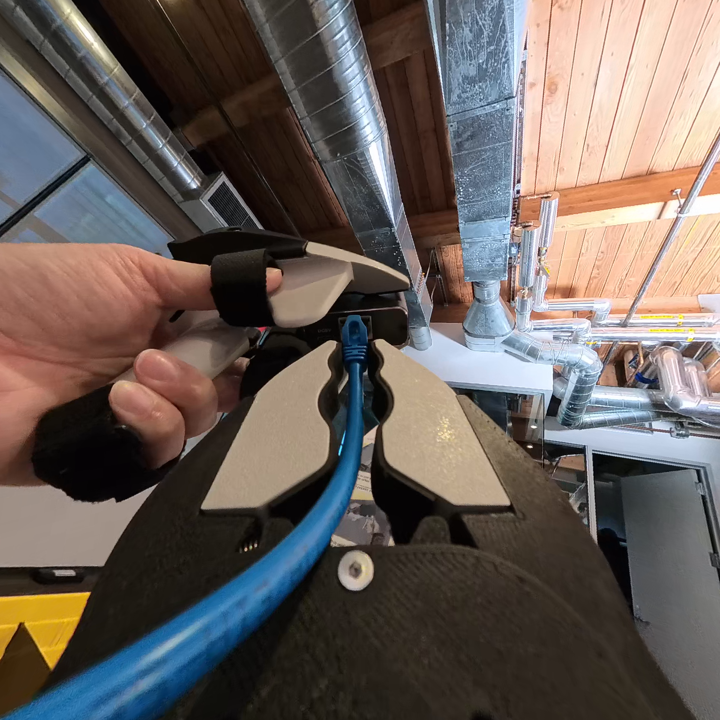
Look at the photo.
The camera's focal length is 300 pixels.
Input: I'm checking: the surface at (576, 238) further than 3.8 metres from the camera?
1. Yes 2. No
Output: 2. No
Input: I want to know how far the surface at (718, 387) is from the camera.
1. 0.84 metres 2. 2.76 metres 3. 1.53 metres 4. 4.98 metres
Output: 2. 2.76 metres
Input: For the surface at (6, 225) and the surface at (639, 360), whose distance to the camera is larger?
1. the surface at (639, 360) 2. the surface at (6, 225)
Output: 1. the surface at (639, 360)
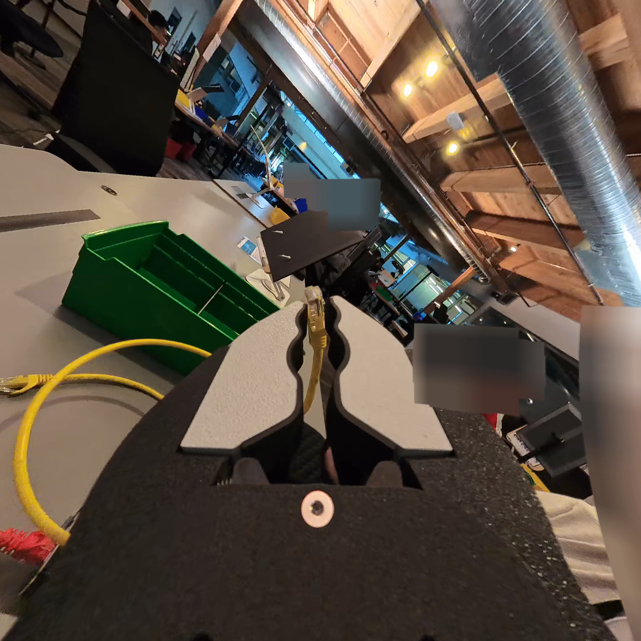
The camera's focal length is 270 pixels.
Input: I'm checking: the black flat panel at pixel (304, 246) further than 2 metres from the camera?
1. No 2. Yes
Output: 1. No
Input: I want to know how far the surface at (435, 8) is from the camera.
1. 1.94 metres 2. 4.93 metres 3. 1.22 metres 4. 3.09 metres
Output: 1. 1.94 metres
Input: For the surface at (494, 80) and the surface at (280, 294), whose distance to the camera is larger?
1. the surface at (494, 80) 2. the surface at (280, 294)
Output: 1. the surface at (494, 80)
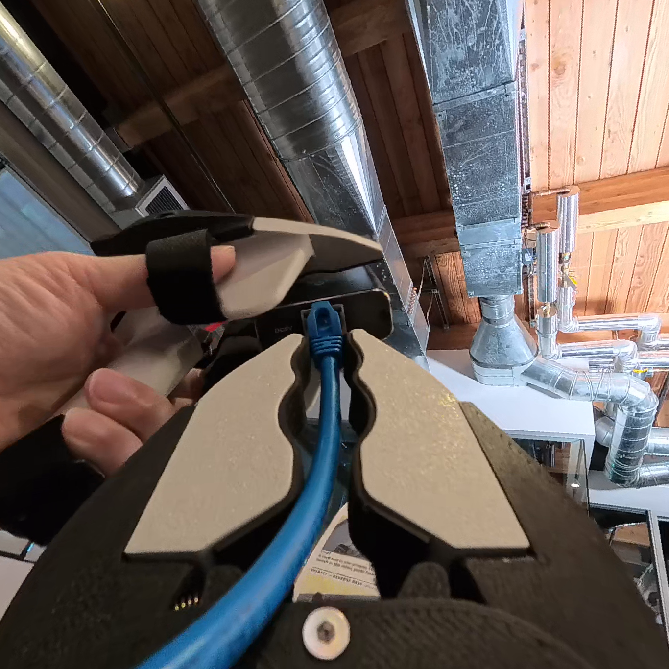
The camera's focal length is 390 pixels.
Input: I'm checking: the blue plug at pixel (322, 328) further than 0.2 metres from the camera?
1. Yes 2. No
Output: 2. No
Input: I want to know how far the switch at pixel (366, 310) is from the camera.
1. 0.37 metres 2. 0.78 metres 3. 0.17 metres
Output: 3. 0.17 metres
Input: For the surface at (34, 68) and the surface at (646, 276), whose distance to the camera is larger?
1. the surface at (34, 68) 2. the surface at (646, 276)
Output: 2. the surface at (646, 276)
